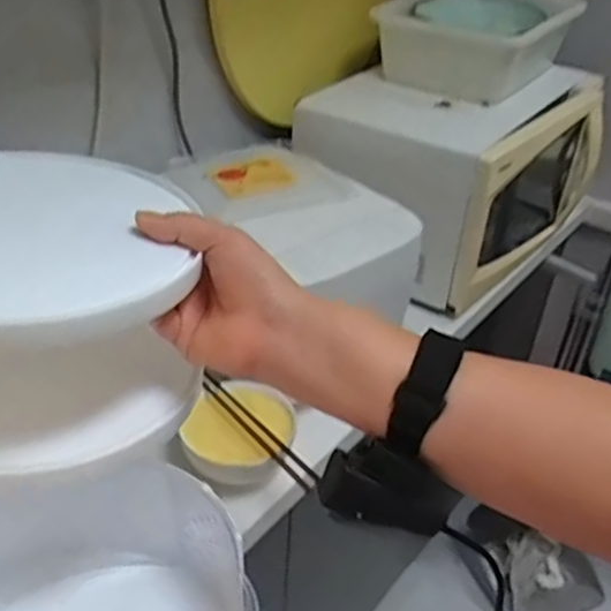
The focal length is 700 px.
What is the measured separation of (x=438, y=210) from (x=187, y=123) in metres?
0.36

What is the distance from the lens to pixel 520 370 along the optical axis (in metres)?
0.41

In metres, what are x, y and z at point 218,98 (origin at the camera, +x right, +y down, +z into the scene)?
(-0.122, -0.288, 0.990)

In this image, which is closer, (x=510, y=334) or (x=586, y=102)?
(x=586, y=102)

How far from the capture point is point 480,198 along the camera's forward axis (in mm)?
942

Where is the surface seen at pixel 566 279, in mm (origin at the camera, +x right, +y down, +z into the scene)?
(465, -45, 1281)

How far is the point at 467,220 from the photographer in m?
0.97

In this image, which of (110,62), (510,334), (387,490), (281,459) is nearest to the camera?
(387,490)

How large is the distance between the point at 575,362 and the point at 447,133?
1.852 feet

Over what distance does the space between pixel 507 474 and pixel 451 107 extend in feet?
2.56

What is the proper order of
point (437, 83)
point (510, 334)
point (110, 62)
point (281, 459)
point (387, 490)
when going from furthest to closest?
point (510, 334) > point (437, 83) > point (110, 62) > point (281, 459) > point (387, 490)

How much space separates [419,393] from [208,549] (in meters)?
0.20

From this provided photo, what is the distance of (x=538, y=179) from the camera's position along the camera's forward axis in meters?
1.39

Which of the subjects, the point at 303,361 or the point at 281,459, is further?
the point at 281,459

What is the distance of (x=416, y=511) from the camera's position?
0.39 m

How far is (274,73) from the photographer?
1517mm

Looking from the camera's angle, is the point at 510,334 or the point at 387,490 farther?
the point at 510,334

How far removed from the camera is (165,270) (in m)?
0.42

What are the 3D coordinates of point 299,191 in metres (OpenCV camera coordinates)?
(-0.009, -0.143, 0.895)

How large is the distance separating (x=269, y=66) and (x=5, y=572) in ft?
4.07

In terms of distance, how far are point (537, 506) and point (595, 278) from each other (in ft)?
3.21

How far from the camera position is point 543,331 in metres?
1.35

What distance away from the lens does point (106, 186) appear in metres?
0.50
